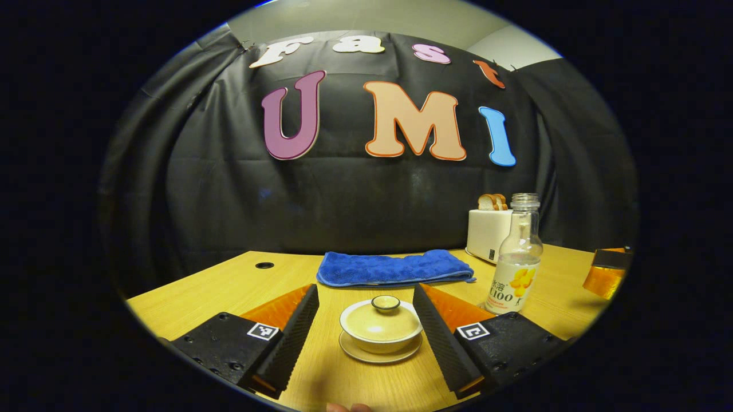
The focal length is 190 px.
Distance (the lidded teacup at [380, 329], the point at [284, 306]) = 87mm
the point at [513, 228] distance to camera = 171mm
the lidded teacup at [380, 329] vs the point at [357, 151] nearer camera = the lidded teacup at [380, 329]
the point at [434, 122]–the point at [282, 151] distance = 489mm
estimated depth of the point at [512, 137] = 523mm
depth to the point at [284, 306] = 98mm
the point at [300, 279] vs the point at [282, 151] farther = the point at [282, 151]
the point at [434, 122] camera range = 497mm
